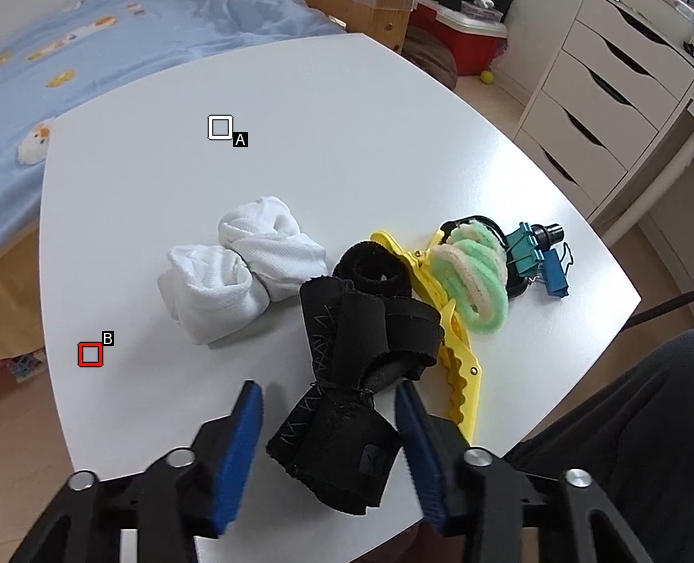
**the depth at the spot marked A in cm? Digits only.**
21.1

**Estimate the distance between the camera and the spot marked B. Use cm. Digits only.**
12.6

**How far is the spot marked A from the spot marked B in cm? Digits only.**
16.6

